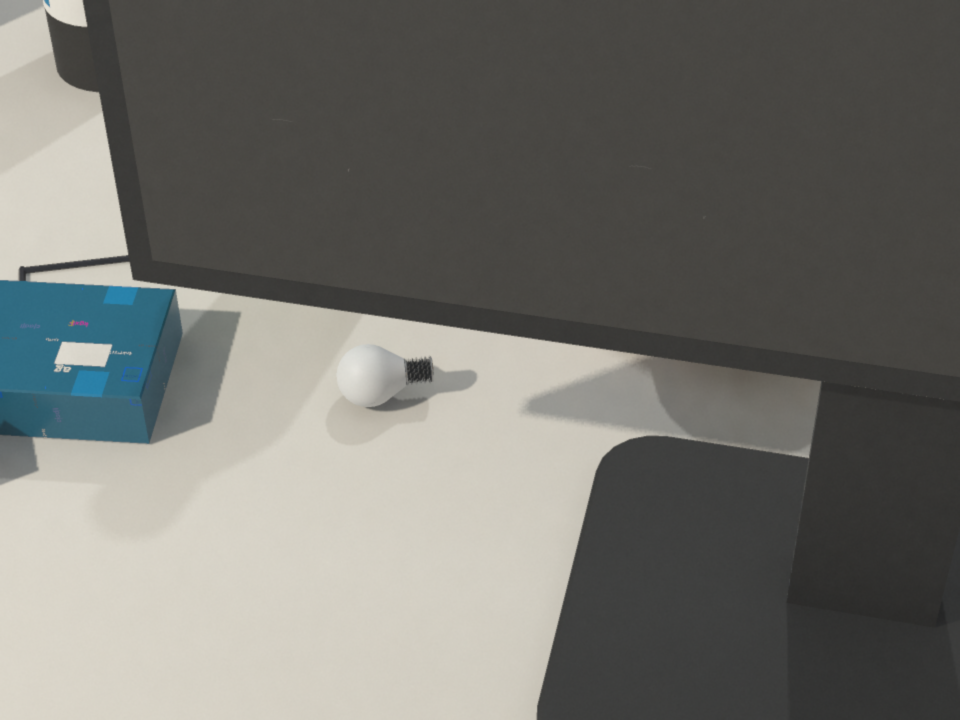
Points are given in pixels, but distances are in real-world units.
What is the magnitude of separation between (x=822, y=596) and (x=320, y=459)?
0.21 m

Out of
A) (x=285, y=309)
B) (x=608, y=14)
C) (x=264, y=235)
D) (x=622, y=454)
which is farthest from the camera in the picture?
(x=285, y=309)

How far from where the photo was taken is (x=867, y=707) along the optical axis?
26.31 inches

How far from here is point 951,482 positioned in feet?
2.11

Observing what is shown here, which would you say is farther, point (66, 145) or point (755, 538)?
point (66, 145)

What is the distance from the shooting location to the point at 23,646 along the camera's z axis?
2.311 ft

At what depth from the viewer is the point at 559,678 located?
0.68 m

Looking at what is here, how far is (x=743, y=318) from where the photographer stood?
23.62 inches

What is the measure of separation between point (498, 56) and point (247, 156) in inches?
3.81

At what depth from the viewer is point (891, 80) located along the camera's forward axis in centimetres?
52.8

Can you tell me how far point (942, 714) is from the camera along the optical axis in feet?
2.18

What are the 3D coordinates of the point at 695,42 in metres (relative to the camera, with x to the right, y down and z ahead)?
(0.062, -0.091, 0.534)

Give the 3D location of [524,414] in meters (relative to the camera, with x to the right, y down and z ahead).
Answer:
(0.019, 0.023, 0.792)

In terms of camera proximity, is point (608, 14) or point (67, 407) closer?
point (608, 14)

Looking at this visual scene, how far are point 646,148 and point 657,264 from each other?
0.04 m

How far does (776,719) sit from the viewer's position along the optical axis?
665 mm

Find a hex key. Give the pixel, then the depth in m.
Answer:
[70,265], 0.862 m

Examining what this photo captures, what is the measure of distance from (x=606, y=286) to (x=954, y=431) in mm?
129
